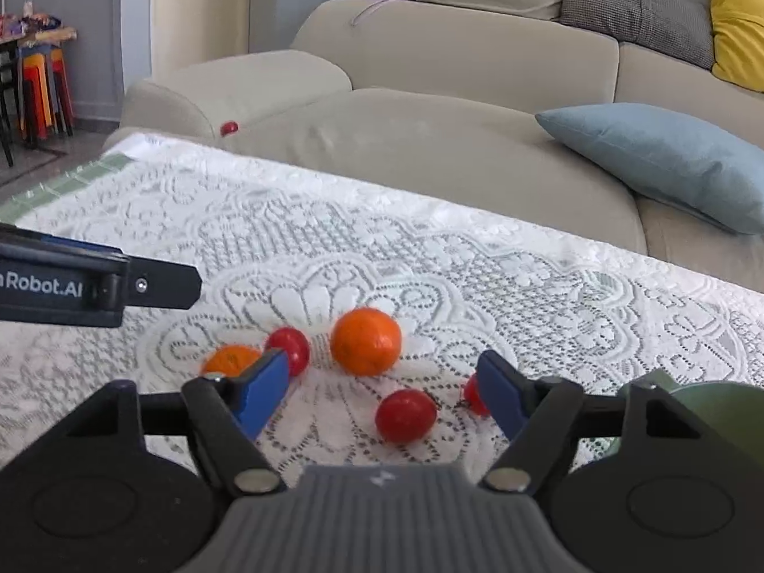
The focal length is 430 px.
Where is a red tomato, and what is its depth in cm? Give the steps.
Location: (406, 415)
Edges: (377, 431), (435, 402)
Size in pixels = √((435 − 377)² + (431 − 402)²) = 65 px
True size ≈ 3.5 cm
Depth = focal length × true size / size in pixels = 430 × 3.5 / 65 = 23.2 cm
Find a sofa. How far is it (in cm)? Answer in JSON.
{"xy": [447, 140], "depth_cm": 68.6}
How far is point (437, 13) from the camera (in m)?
1.104
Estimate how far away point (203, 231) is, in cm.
40.4
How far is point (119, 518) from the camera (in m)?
0.042
